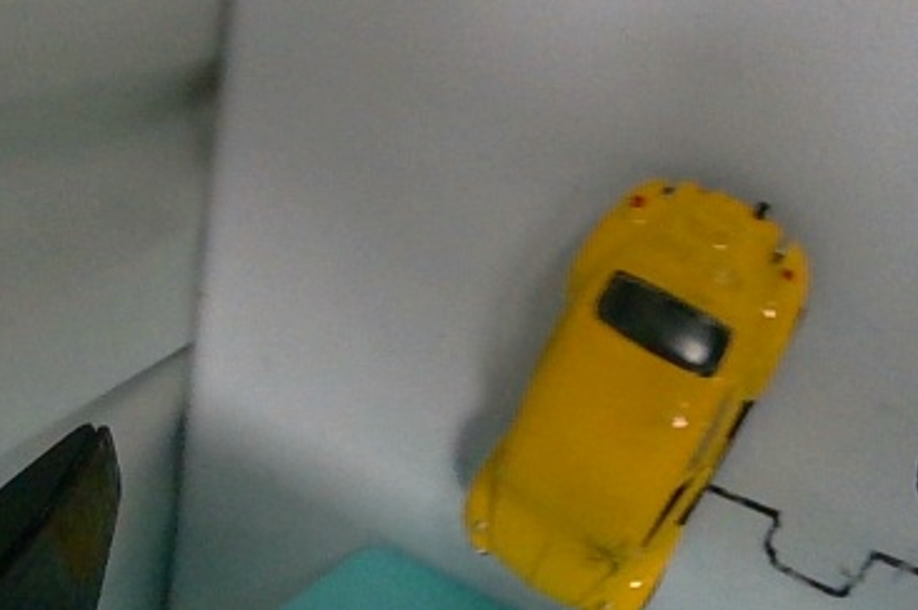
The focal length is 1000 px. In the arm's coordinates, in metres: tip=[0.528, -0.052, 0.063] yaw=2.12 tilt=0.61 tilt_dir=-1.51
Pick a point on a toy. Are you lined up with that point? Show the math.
Toy: pixel (641, 391)
Spot straight below the gripper: (767, 207)
Error right in the image: about -0.013 m
Error up in the image: about -0.032 m
Image right, in the arm's axes = (cos(yaw), sin(yaw)) = (cos(2.12), sin(2.12)) = (-0.522, 0.853)
Image up, in the arm's axes = (-sin(yaw), cos(yaw)) = (-0.853, -0.522)
Move = error right * image right + error up * image up = -0.013 * (-0.522, 0.853) + (-0.032) * (-0.853, -0.522) = (0.034, 0.006) m
Target = tip + move = (0.528, -0.052) + (0.034, 0.006) = (0.562, -0.046) m
Length of the move = sqrt(0.034^2 + 0.006^2) = 0.035 m
Lined up (within 0.02 m)? 0.035 >= 0.02, so no
